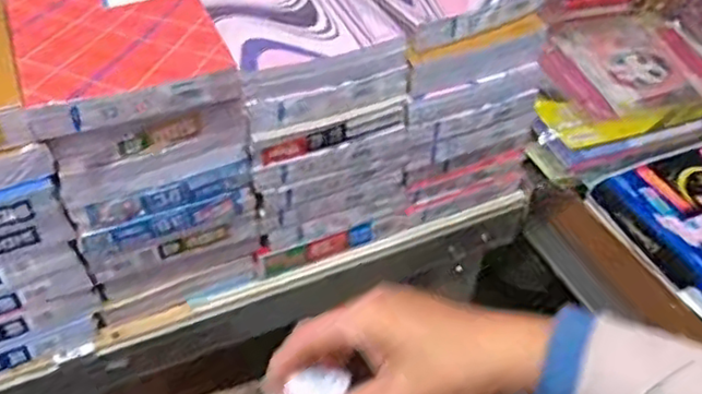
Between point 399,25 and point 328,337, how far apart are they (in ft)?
1.139

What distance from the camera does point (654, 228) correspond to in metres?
0.749

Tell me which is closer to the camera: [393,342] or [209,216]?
[393,342]

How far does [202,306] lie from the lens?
72.8cm

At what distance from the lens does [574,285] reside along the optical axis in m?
0.859

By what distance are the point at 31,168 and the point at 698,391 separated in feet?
1.524

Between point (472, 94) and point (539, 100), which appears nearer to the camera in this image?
point (472, 94)

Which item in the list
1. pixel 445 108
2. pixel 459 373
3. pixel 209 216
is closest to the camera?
pixel 459 373

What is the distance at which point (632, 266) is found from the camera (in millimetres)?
774

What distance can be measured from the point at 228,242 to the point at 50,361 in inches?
8.21

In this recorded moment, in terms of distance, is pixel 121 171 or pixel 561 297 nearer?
pixel 121 171

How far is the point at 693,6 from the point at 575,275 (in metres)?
0.458

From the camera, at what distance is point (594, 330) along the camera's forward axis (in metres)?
0.367

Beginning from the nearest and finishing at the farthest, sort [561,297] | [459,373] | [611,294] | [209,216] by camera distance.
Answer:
[459,373], [209,216], [611,294], [561,297]

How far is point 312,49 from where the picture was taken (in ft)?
2.001

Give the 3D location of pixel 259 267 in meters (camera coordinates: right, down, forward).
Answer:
(-0.097, 0.074, 0.734)

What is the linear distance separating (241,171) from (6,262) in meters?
0.215

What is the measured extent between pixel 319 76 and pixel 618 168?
0.386 meters

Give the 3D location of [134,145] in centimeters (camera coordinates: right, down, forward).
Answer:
(-17.6, -4.2, 56.0)

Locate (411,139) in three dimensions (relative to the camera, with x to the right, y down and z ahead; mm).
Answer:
(59, -58, 701)

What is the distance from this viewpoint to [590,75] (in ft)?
2.947

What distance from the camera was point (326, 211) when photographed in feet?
2.389

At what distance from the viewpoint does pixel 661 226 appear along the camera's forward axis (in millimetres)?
748
